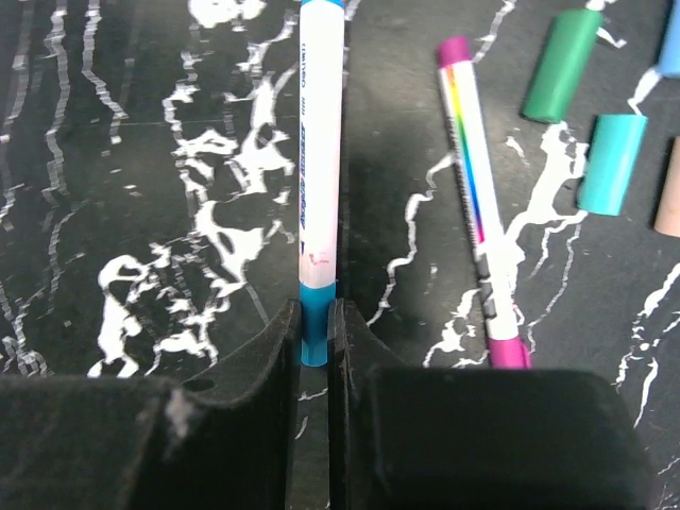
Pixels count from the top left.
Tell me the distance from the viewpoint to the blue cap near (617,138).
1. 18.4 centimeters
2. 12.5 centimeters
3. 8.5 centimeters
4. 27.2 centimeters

2

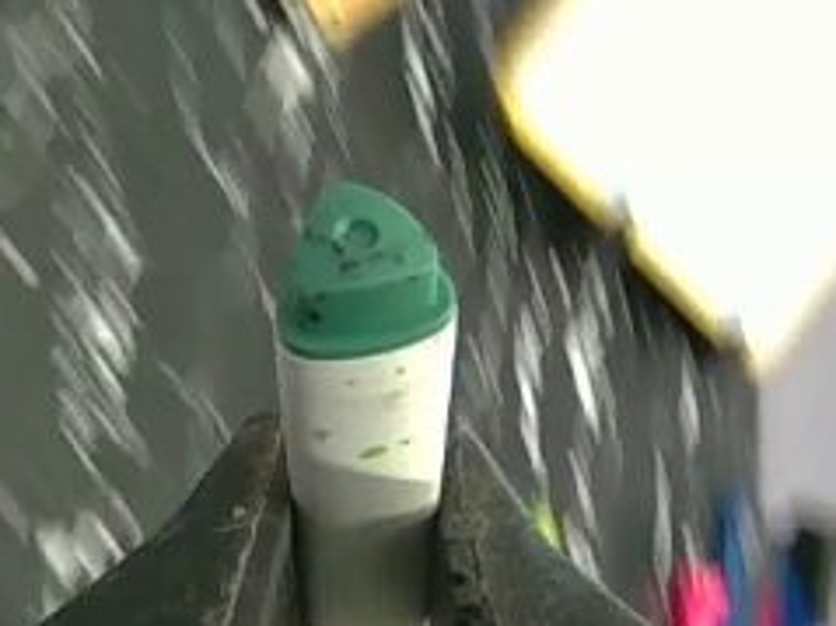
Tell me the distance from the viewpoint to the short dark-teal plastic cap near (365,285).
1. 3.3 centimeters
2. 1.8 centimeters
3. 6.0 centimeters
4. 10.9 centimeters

4

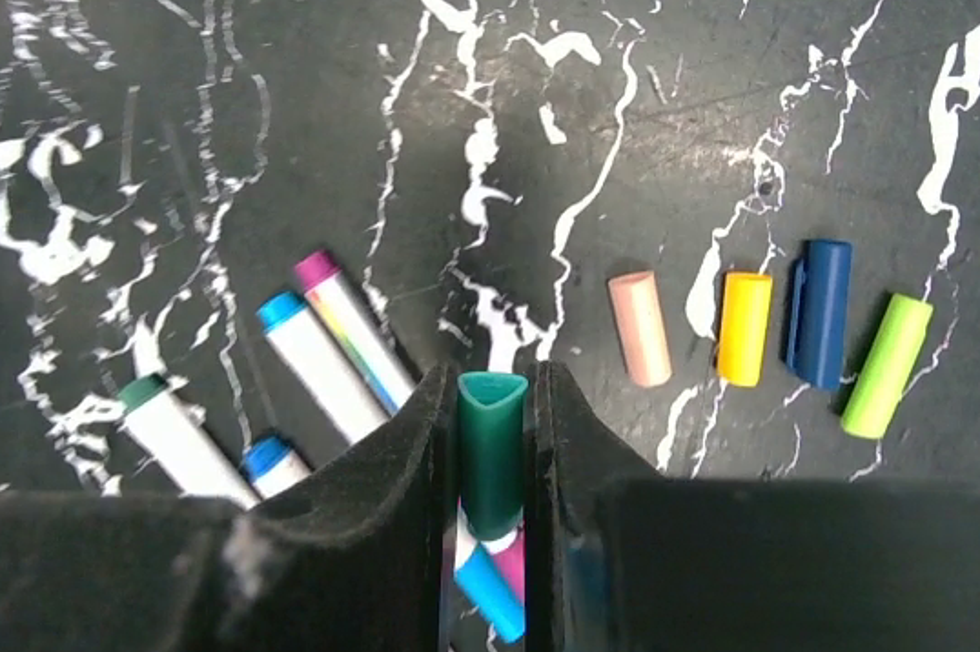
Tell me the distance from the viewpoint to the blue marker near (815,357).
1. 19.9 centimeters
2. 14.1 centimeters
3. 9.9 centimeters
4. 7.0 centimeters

1

